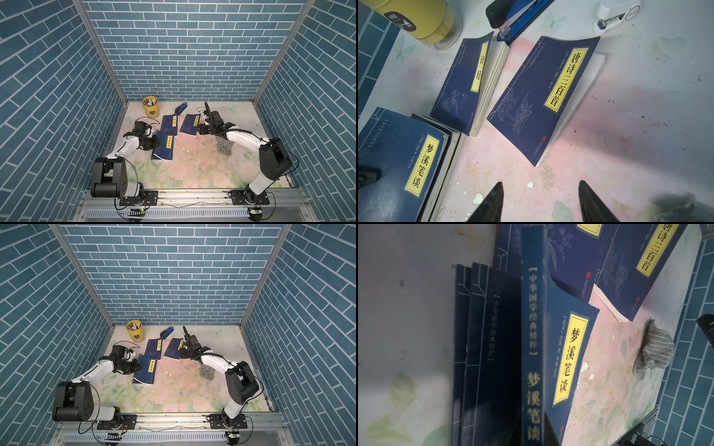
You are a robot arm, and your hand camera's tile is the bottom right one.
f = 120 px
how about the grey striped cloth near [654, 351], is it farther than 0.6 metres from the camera no
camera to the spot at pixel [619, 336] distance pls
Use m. approx. 0.275 metres
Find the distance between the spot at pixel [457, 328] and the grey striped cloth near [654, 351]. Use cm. approx. 44.9 centimetres
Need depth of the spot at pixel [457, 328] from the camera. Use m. approx. 0.101 metres
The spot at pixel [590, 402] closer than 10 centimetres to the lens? no
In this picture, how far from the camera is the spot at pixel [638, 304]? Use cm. approx. 23.7 centimetres
